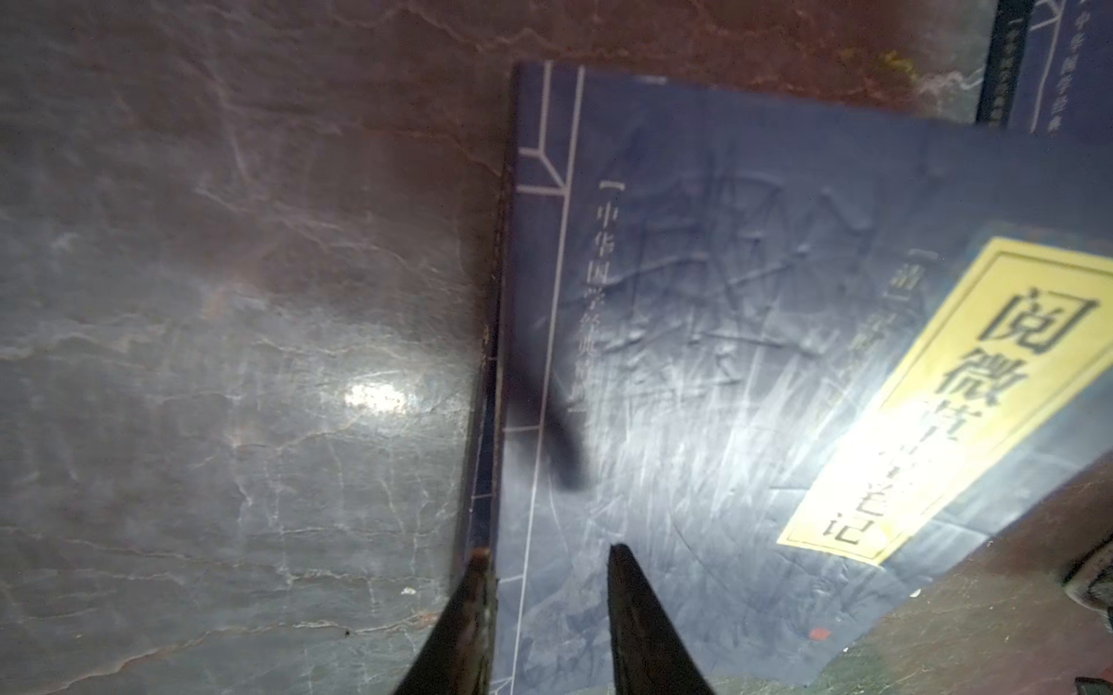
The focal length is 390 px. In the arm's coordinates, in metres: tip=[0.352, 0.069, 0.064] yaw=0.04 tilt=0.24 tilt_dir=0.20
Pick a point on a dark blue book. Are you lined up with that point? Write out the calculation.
Dark blue book: pixel (752, 362)
Going straight down, the gripper lands at: (541, 521)
Offset right in the image ~ 0.049 m
Offset up in the image ~ 0.045 m
Image right, in the arm's axes = (cos(yaw), sin(yaw)) = (cos(0.04), sin(0.04)) = (0.999, 0.040)
Image up, in the arm's axes = (-sin(yaw), cos(yaw)) = (-0.040, 0.999)
Move = offset right * image right + offset up * image up = 0.049 * (0.999, 0.040) + 0.045 * (-0.040, 0.999) = (0.047, 0.047) m
Goal = tip + move = (0.352, 0.069) + (0.047, 0.047) = (0.399, 0.116) m
Distance to move = sqrt(0.047**2 + 0.047**2) = 0.066 m
Lined up (within 0.02 m)? 0.066 >= 0.02, so no
